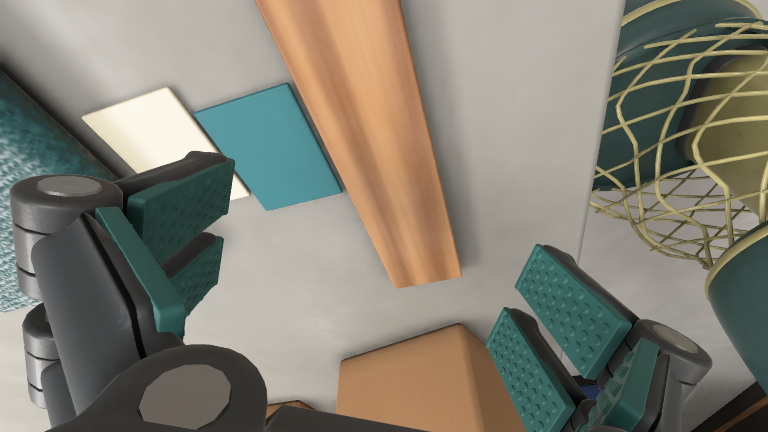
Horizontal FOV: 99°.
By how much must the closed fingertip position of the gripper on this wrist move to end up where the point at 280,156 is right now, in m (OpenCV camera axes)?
(-0.094, -0.074, 0.184)

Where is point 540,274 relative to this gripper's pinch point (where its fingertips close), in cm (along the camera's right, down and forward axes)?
(6.0, 0.3, -0.8)

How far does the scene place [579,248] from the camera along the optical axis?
419mm

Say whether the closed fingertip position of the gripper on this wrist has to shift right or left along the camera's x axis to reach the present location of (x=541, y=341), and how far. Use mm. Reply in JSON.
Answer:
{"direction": "right", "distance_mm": 60}

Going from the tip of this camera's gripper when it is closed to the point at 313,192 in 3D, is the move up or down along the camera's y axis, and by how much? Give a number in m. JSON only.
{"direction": "up", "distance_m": 0.042}

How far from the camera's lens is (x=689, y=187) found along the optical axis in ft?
4.479

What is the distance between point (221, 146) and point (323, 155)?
9.2cm

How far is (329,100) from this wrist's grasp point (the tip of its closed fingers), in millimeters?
174

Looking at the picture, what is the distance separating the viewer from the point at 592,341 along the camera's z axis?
0.297 ft

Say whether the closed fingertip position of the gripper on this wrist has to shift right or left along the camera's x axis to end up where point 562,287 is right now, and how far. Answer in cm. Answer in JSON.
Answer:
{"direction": "right", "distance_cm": 6.1}

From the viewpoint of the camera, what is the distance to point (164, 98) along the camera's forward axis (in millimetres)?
271

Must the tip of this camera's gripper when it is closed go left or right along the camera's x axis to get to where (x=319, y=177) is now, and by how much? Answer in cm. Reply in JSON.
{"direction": "left", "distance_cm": 6.1}

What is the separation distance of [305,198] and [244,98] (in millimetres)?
113

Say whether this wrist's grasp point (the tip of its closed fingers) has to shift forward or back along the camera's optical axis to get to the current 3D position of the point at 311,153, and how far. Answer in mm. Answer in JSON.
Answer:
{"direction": "forward", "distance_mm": 182}

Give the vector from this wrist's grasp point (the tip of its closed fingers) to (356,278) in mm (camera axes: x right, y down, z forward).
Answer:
(-35, 68, 328)

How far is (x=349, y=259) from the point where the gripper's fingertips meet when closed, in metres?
0.305

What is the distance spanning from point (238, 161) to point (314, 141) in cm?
7.8

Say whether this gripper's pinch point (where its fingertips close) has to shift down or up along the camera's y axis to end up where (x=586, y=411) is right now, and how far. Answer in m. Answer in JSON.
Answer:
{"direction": "down", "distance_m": 0.037}

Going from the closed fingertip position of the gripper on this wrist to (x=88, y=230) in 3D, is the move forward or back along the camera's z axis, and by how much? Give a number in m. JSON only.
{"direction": "back", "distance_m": 0.072}

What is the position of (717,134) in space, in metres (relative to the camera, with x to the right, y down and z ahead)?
(0.817, -0.200, 0.813)
